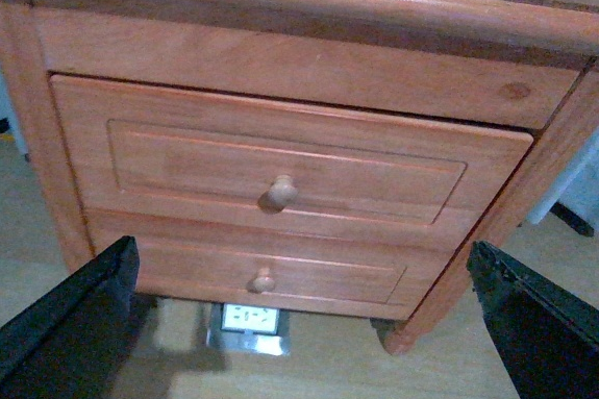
Operator: The drawer located at x=155, y=150: still ahead of the fingertips after they advance 7 in in the direction they face? Answer yes or no.
Robot: yes
Operator: The round knob located at x=282, y=192: still ahead of the fingertips after they advance 20 in in the direction they face? Answer yes or no.
Robot: no
Operator: To get my fingers lined up with the drawer located at x=155, y=150, which way and how far do I move sideways in inches? A rough figure will do.
Robot: left by 4 in
